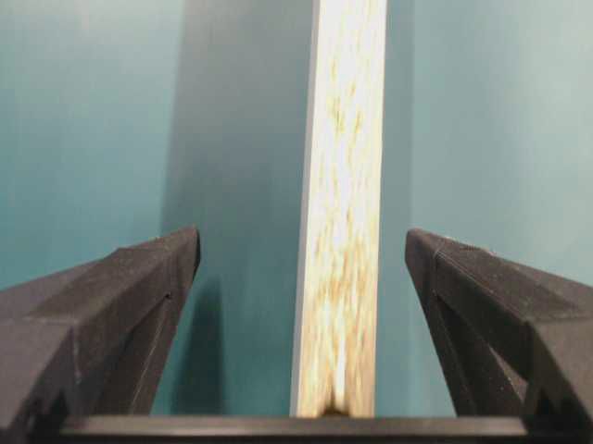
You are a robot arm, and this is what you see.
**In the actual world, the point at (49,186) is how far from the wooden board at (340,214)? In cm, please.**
9.9 centimetres

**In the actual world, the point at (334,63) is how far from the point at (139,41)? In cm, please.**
7.8 centimetres

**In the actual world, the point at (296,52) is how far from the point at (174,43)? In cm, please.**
4.1 centimetres

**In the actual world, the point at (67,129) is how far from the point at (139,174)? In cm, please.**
2.8 centimetres

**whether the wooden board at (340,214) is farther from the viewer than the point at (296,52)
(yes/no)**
no

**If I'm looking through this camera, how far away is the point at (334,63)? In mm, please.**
149 millimetres

